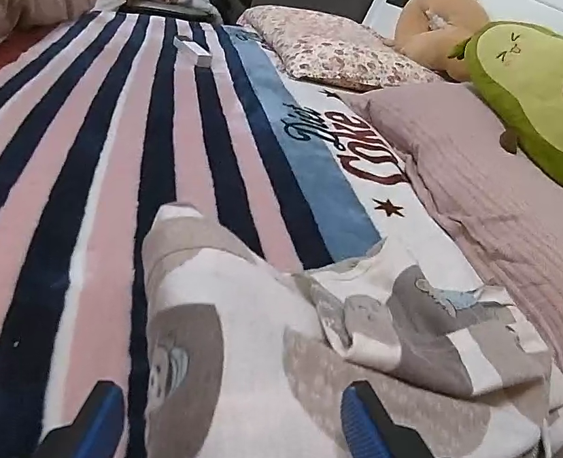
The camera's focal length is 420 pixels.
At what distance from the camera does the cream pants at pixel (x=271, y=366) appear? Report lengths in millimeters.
141 mm

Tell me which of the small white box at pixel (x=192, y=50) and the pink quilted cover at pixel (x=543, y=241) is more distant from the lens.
the small white box

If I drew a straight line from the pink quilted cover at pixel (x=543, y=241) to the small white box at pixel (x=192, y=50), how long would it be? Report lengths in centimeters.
67.1 cm

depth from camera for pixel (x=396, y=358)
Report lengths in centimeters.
16.5 cm

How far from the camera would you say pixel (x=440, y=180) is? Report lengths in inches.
19.2 in

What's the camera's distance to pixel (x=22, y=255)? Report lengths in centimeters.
23.4 cm

